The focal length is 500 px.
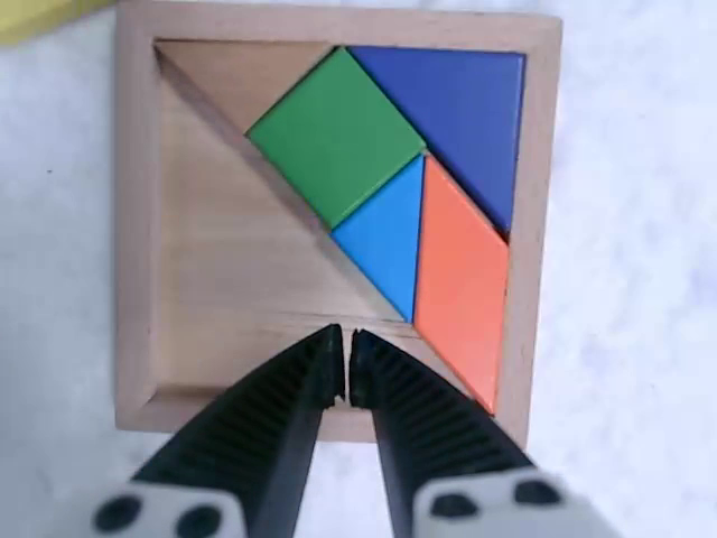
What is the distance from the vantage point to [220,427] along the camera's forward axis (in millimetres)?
93

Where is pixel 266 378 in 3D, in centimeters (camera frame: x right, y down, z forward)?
(-2.2, 2.3, 10.9)

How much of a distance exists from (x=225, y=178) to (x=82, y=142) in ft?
0.141

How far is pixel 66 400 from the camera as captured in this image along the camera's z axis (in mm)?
152

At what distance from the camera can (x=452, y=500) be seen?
0.075 metres

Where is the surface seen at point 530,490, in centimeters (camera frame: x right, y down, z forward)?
(2.4, 3.3, 7.7)

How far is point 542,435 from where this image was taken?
151 millimetres

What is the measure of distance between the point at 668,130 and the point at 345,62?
0.305ft

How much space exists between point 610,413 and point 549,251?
2.03 inches

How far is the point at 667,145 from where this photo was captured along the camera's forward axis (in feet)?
0.474

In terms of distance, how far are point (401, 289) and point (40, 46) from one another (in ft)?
0.408

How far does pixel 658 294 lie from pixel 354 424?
0.096m

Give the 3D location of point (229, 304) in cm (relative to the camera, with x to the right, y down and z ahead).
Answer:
(-4.1, 1.0, 14.8)

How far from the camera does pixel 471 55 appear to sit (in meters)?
0.134

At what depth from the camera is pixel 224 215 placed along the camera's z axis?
146mm

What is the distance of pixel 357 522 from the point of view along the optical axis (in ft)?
0.504

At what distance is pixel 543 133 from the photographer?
0.136 meters

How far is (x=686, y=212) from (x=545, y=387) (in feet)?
0.212
